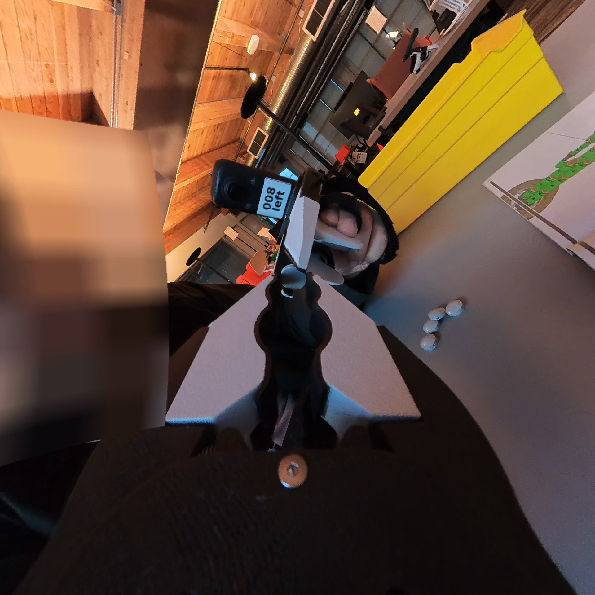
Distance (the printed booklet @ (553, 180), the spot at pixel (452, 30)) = 168 cm
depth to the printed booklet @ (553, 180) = 23 cm
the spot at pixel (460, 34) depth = 110 cm
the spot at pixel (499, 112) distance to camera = 32 cm
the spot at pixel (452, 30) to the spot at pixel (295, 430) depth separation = 95 cm
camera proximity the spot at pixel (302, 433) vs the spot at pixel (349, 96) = The spot at pixel (302, 433)
